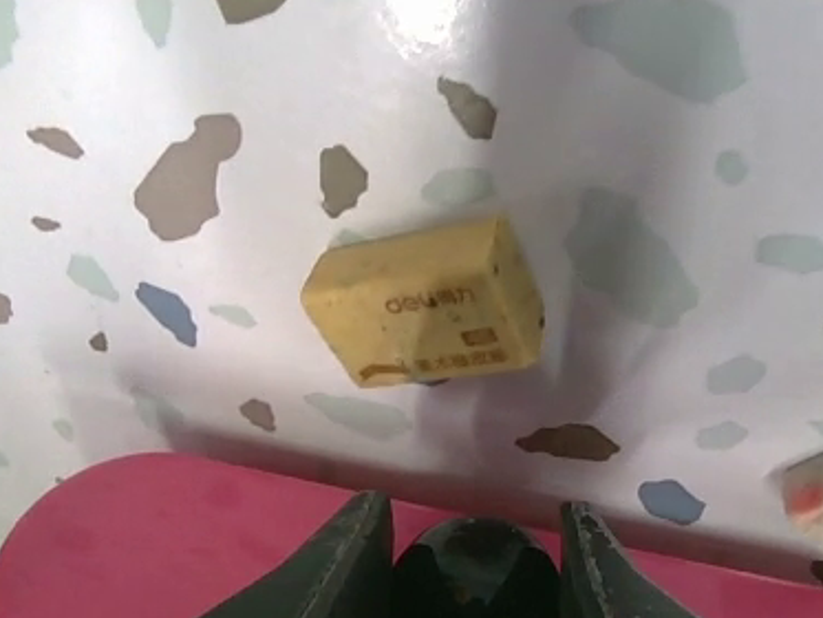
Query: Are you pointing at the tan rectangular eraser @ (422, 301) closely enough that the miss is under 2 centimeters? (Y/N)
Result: N.
